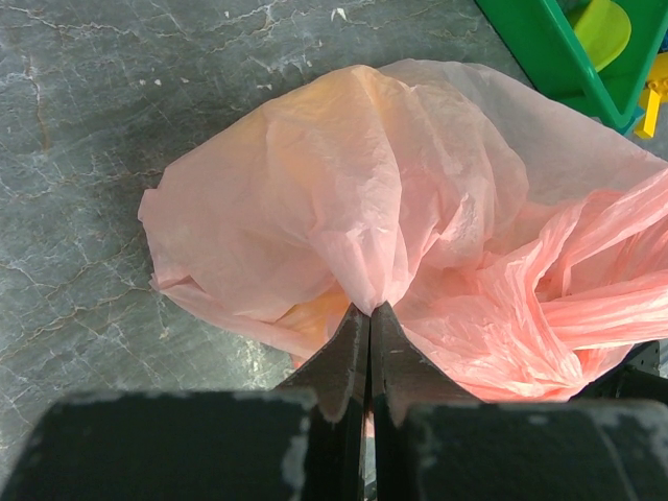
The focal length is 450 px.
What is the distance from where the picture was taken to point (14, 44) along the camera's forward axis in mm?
211

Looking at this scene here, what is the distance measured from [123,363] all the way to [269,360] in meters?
0.081

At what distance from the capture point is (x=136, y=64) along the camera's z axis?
234 millimetres

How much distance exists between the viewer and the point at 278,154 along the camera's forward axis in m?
0.178

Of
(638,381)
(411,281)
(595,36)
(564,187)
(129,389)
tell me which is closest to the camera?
(411,281)

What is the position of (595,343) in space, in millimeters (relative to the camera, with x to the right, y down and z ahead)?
(102, 36, 166)

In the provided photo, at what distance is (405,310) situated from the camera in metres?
0.159

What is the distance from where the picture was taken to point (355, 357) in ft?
0.313

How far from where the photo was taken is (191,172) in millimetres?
209

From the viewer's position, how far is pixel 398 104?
0.213 m

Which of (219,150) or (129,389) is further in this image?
(129,389)

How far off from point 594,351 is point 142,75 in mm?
246

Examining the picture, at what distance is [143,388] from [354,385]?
0.206 meters

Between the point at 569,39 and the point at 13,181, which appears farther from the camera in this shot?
the point at 569,39

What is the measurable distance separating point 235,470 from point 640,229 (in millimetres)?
194

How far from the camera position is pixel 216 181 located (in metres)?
0.198

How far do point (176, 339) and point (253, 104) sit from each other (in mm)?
139

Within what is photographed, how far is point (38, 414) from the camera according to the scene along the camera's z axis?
0.229 metres

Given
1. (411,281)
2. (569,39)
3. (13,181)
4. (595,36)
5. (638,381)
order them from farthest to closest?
(638,381) > (595,36) > (569,39) > (13,181) > (411,281)

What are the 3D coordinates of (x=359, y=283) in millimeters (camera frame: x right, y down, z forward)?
(8, 10, 132)

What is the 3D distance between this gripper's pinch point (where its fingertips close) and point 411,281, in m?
0.018

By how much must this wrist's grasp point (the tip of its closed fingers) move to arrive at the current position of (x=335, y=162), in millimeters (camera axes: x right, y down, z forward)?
(-11, -50, 14)

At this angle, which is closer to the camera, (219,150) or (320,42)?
(219,150)

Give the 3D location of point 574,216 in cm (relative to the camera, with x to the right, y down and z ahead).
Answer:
(9.6, -1.4, 17.2)

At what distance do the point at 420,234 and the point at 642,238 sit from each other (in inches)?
3.84

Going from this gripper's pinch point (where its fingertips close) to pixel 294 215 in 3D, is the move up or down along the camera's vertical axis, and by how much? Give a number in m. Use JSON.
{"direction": "up", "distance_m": 0.031}

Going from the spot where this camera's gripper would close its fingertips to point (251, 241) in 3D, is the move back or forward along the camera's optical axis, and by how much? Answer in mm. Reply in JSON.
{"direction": "forward", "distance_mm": 36}
